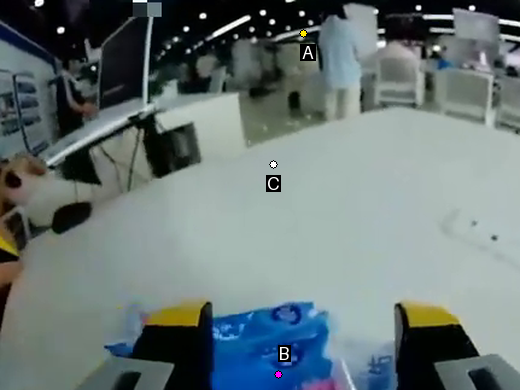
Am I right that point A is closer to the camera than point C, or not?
No.
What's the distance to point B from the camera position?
4.6 inches.
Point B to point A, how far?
223.0 inches.
